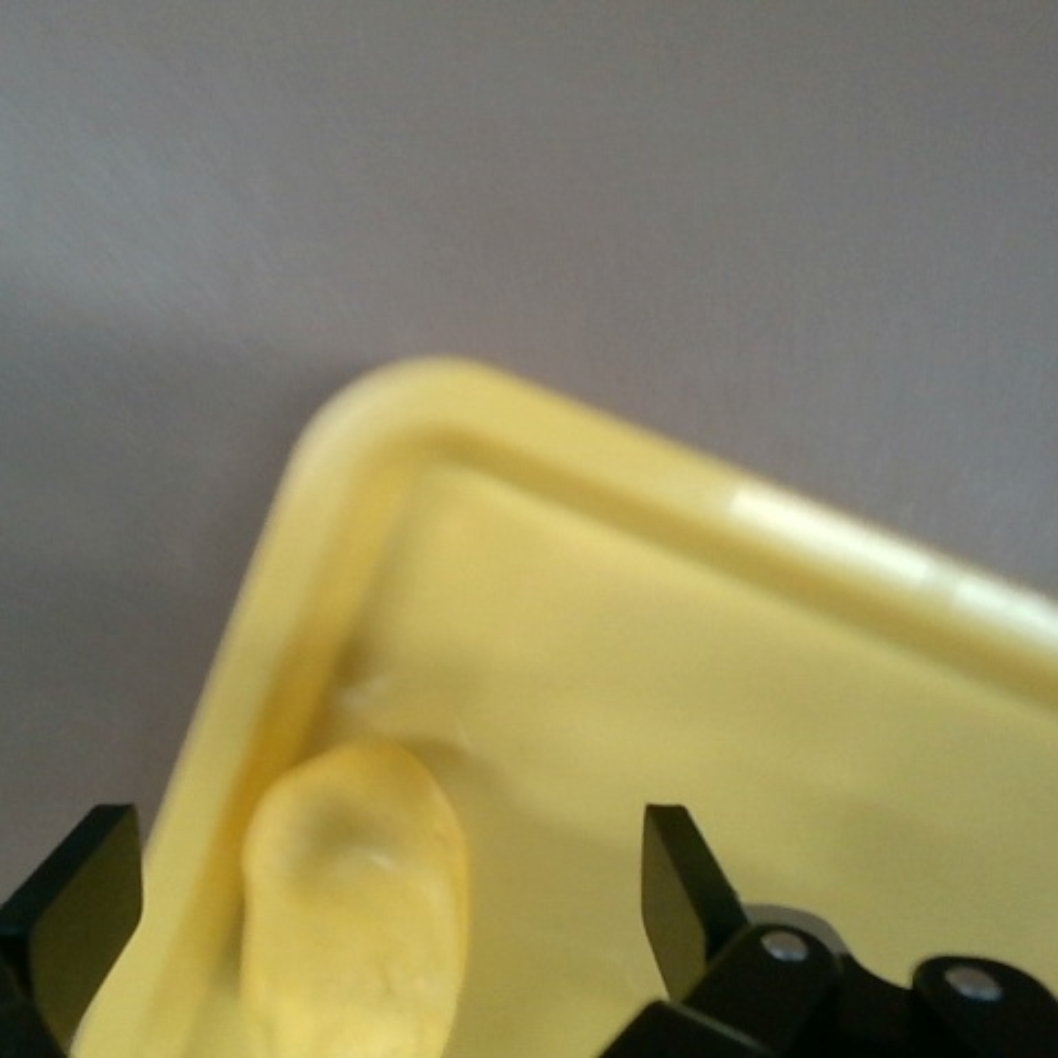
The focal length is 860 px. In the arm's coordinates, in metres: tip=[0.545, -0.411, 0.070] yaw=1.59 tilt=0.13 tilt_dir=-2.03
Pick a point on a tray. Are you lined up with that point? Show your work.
Tray: at (794, 728)
Going straight down, the gripper lands at: (421, 800)
Offset right in the picture: about 0.093 m
Offset up in the picture: about 0.009 m
Picture right, in the arm's axes = (cos(yaw), sin(yaw)) = (cos(1.59), sin(1.59)) = (-0.019, 1.000)
Picture up, in the arm's axes = (-sin(yaw), cos(yaw)) = (-1.000, -0.019)
Move = offset right * picture right + offset up * picture up = 0.093 * (-0.019, 1.000) + 0.009 * (-1.000, -0.019) = (-0.011, 0.093) m
Goal = tip + move = (0.545, -0.411) + (-0.011, 0.093) = (0.534, -0.318) m
Length of the move = sqrt((-0.011)^2 + 0.093^2) = 0.094 m
Lined up (within 0.02 m)? 0.094 >= 0.02, so no
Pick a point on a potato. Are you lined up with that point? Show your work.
Potato: at (358, 904)
Going straight down, the gripper lands at: (421, 800)
Offset right in the picture: about -0.012 m
Offset up in the picture: about -0.019 m
Picture right, in the arm's axes = (cos(yaw), sin(yaw)) = (cos(1.59), sin(1.59)) = (-0.019, 1.000)
Picture up, in the arm's axes = (-sin(yaw), cos(yaw)) = (-1.000, -0.019)
Move = offset right * picture right + offset up * picture up = -0.012 * (-0.019, 1.000) + (-0.019) * (-1.000, -0.019) = (0.019, -0.012) m
Goal = tip + move = (0.545, -0.411) + (0.019, -0.012) = (0.564, -0.423) m
Length of the move = sqrt(0.019^2 + (-0.012)^2) = 0.022 m
Lined up (within 0.02 m)? 0.022 >= 0.02, so no
